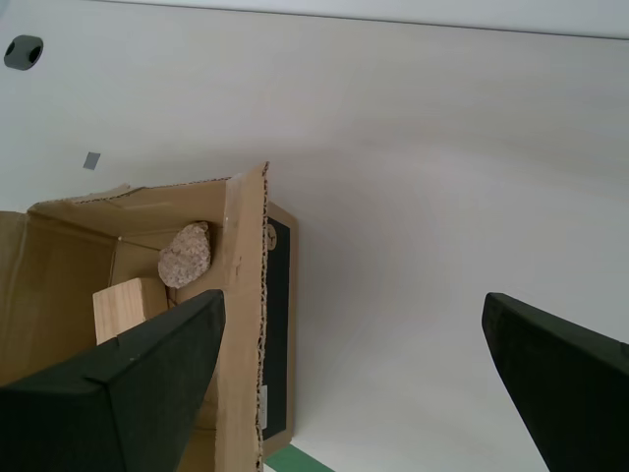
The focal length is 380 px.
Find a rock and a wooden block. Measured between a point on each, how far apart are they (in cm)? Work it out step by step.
Rock: pixel (184, 261), depth ~ 36.5 cm
Wooden block: pixel (128, 304), depth ~ 35.3 cm
Offset across the image ~ 6.3 cm
Depth offset = 36.5 - 35.3 = 1.2 cm
Straight-line distance = sqrt(offset across the image**2 + depth offset**2) = sqrt(6.3**2 + 1.2**2) = 6.4 cm
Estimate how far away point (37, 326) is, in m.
0.345
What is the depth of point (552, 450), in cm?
7.9
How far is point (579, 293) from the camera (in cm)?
26.9
